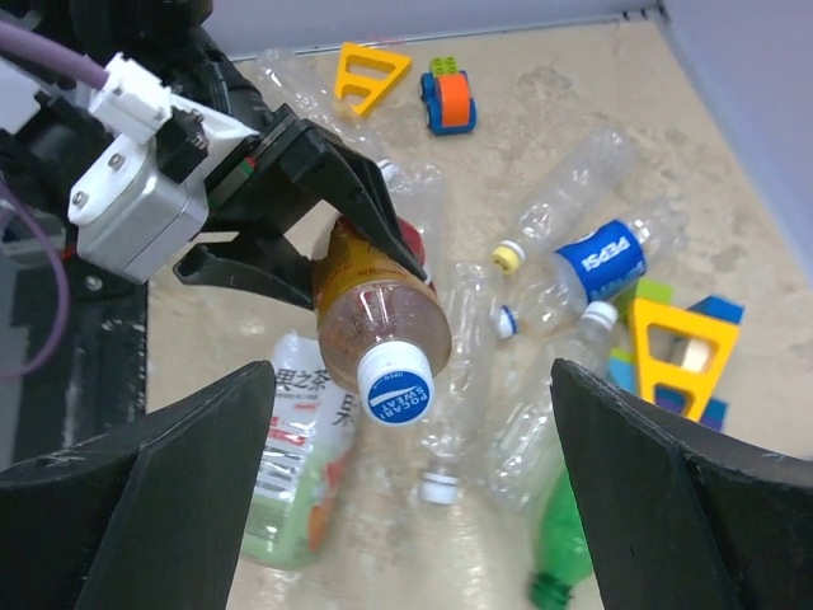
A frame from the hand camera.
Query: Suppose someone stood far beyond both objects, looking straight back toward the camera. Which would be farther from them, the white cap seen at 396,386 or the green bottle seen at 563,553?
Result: The white cap.
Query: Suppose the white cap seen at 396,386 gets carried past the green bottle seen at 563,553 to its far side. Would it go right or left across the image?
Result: Right.
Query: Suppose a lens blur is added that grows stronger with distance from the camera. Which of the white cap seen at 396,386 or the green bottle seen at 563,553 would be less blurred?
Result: The white cap.
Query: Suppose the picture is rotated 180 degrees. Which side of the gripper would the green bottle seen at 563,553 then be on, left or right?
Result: Left.
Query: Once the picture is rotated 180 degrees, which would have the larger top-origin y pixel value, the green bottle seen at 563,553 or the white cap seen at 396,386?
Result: The white cap.
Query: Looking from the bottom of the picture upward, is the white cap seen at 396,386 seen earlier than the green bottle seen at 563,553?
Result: No.
